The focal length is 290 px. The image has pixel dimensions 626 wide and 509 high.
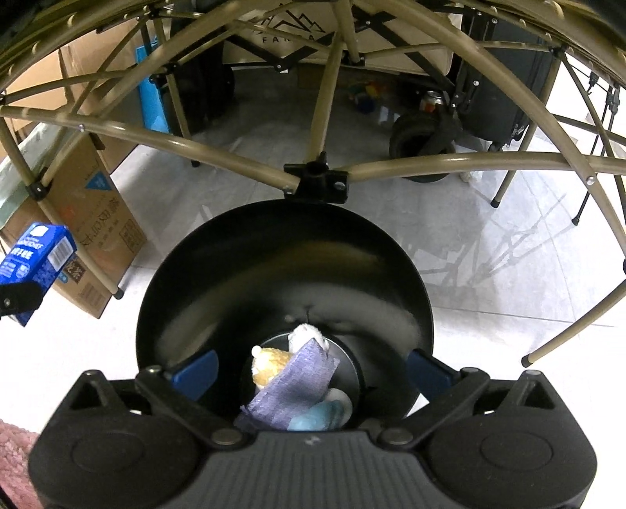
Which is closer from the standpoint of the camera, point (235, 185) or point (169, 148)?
point (169, 148)

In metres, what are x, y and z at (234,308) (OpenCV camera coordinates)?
(-0.090, 0.030, 0.320)

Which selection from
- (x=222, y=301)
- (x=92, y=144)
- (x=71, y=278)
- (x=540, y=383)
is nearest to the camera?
(x=540, y=383)

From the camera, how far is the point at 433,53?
1.408 ft

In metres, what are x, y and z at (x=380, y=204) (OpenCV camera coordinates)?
(0.149, -0.173, 0.625)

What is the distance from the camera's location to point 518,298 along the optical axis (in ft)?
1.638

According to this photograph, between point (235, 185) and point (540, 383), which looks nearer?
point (540, 383)

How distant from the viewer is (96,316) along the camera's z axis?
1.534 feet

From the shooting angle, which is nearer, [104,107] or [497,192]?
[104,107]

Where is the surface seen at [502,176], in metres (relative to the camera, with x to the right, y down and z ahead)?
(0.570, -0.320, 0.706)

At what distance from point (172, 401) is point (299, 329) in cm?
34.5

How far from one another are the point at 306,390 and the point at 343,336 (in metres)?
0.113

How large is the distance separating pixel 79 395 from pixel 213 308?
0.236 metres

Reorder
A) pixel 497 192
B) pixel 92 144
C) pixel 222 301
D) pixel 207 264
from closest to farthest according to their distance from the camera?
pixel 207 264 < pixel 222 301 < pixel 92 144 < pixel 497 192

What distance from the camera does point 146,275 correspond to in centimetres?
52.9

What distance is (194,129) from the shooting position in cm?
79.5

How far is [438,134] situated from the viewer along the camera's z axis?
0.529m

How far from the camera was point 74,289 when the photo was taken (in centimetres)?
39.8

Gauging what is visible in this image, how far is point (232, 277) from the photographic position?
0.961 feet

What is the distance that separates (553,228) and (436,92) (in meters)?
0.506

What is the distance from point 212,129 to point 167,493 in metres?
1.006

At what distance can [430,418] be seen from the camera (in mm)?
60

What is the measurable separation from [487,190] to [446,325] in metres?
0.446
